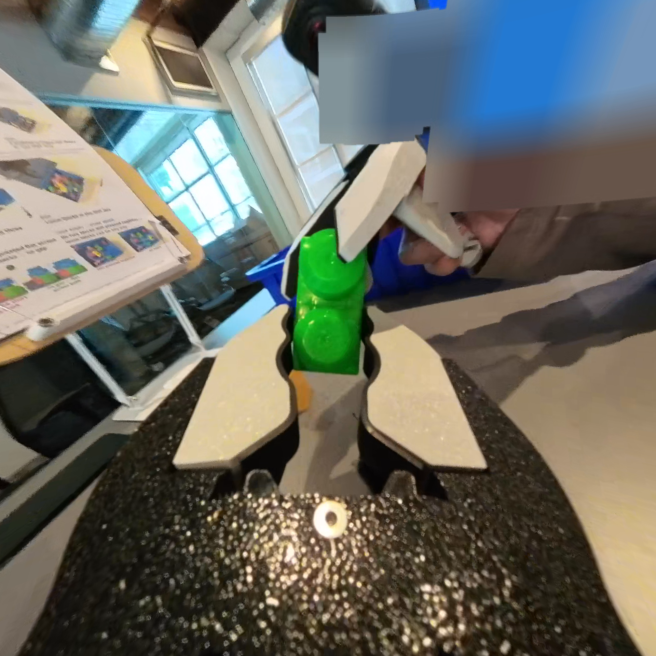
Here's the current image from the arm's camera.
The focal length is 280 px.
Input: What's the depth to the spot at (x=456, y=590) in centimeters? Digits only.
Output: 4.2
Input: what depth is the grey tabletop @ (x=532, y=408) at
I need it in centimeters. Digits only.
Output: 16.4
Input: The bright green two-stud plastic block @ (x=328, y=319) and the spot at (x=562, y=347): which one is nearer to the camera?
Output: bright green two-stud plastic block @ (x=328, y=319)
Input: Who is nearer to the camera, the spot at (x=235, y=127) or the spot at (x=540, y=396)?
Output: spot at (x=540, y=396)
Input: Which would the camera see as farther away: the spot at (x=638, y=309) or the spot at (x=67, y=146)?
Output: spot at (x=67, y=146)
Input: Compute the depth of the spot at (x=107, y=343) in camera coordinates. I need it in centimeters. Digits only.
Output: 322.8
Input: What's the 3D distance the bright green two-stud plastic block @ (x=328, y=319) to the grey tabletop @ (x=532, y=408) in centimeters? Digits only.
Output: 14.4
